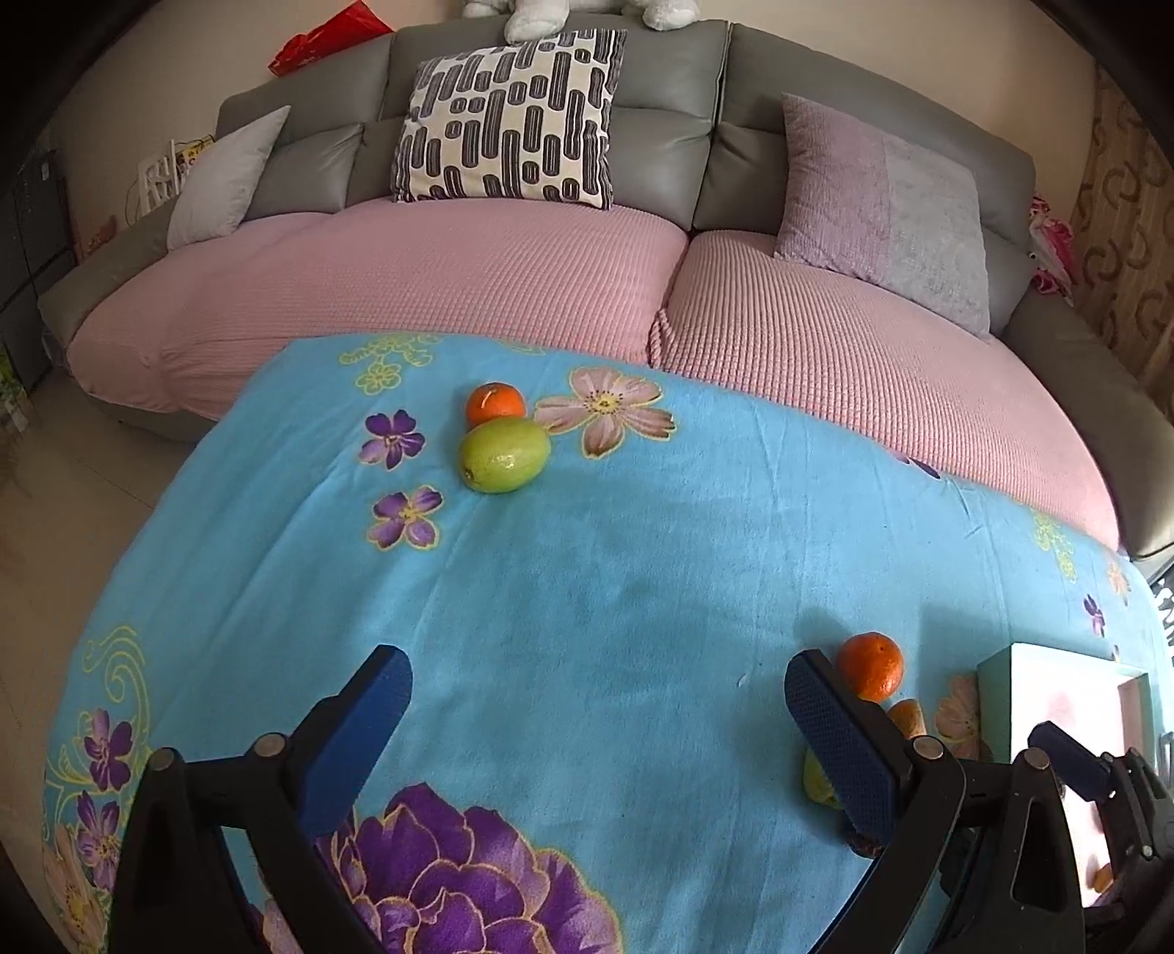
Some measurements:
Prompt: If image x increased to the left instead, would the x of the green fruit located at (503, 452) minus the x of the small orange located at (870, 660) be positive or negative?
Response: positive

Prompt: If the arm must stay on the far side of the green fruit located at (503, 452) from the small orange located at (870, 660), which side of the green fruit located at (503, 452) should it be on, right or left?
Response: left

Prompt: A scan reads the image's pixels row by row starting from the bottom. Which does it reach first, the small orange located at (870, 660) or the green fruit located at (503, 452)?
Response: the small orange

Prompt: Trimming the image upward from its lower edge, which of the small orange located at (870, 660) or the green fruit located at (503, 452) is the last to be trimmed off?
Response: the green fruit

